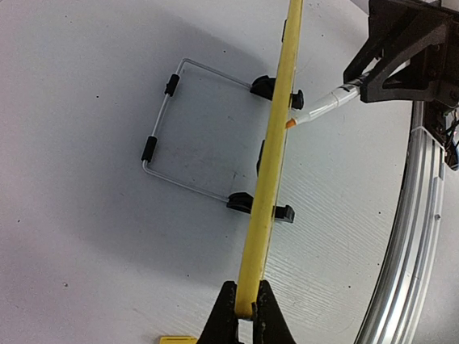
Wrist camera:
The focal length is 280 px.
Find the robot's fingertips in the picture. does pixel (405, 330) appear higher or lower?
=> Lower.
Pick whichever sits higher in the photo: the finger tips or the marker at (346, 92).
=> The marker at (346, 92).
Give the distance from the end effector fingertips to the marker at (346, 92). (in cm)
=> About 12.1 centimeters.
